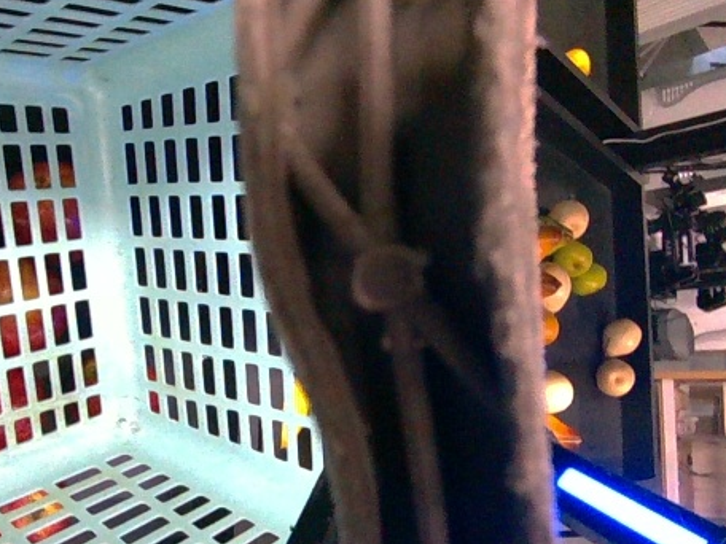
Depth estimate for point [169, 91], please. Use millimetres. 302
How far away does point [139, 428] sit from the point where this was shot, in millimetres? 359
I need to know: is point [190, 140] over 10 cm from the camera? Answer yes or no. Yes.
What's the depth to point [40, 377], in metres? 0.317
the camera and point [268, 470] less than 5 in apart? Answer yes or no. No.
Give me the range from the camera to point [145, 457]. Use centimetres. 34.4
